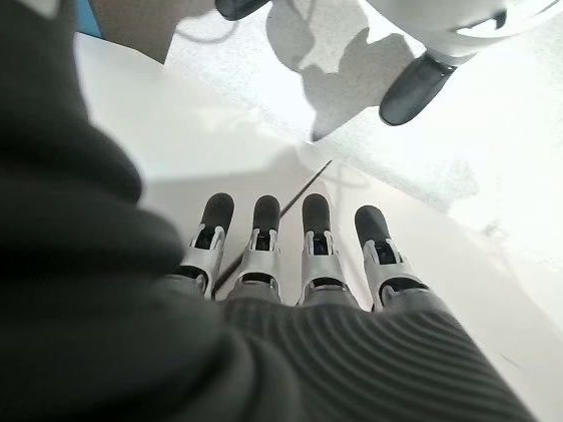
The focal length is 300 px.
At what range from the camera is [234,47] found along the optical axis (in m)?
0.52

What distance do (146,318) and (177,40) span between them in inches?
24.17

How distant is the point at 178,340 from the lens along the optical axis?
5.1 centimetres

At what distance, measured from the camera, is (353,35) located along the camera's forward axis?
47.1 centimetres

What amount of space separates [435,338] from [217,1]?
57.9cm

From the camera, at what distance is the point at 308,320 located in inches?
2.67

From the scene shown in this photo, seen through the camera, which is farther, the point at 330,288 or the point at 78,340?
the point at 330,288

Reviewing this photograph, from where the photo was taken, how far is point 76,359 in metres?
0.04

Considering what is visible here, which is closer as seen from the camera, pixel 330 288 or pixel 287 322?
pixel 287 322

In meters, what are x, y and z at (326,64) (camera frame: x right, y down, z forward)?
(0.073, -0.241, 0.495)

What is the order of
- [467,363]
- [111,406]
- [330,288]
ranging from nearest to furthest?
[111,406], [467,363], [330,288]

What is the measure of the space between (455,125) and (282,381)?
0.56 metres

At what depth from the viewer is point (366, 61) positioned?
0.48m

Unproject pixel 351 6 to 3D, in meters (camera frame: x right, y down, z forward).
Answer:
(0.106, -0.312, 0.459)

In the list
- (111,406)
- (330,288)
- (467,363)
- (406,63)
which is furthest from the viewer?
(406,63)

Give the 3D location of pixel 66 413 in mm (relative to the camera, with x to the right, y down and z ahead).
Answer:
(-28, 26, 37)

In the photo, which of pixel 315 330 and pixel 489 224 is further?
pixel 489 224

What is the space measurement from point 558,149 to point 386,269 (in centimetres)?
55.5

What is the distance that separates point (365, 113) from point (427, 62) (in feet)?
0.38

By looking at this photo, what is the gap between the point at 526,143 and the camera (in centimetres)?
48.3

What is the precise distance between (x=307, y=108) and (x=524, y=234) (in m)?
0.42

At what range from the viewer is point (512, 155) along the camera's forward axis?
1.614ft

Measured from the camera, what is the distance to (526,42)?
0.46 metres
